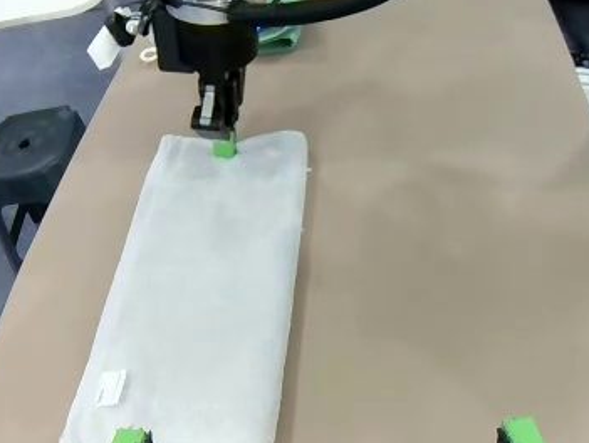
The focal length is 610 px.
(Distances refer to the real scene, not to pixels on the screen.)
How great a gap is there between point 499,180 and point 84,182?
443 mm

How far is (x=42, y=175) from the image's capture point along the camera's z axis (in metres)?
1.409

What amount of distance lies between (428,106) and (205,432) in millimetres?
436

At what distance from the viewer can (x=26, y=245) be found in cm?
178.1

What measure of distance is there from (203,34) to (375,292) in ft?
0.867

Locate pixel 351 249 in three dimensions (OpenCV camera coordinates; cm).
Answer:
(5.2, 2.5, 55.1)

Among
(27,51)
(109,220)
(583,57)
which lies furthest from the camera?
(27,51)

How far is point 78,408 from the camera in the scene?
18.27 inches

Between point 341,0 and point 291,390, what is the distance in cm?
29.9

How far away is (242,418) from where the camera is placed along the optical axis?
17.72 inches

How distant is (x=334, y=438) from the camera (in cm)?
43.3

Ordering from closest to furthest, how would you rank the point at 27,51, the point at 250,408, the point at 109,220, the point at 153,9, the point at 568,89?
the point at 250,408, the point at 153,9, the point at 109,220, the point at 568,89, the point at 27,51

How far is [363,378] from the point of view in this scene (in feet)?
1.521

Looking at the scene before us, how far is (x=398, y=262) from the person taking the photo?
21.06 inches

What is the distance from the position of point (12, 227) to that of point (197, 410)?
58.00 inches

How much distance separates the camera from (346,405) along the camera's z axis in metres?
0.450

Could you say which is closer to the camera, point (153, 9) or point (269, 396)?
point (269, 396)

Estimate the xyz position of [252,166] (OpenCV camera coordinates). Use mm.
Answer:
(-44, -57, 633)

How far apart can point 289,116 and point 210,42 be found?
19.8 cm

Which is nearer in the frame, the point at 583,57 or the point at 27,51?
the point at 583,57

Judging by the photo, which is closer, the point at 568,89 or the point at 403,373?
the point at 403,373

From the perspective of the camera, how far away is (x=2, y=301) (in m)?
1.679

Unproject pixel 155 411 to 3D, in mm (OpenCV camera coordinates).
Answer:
(-112, 149, 457)
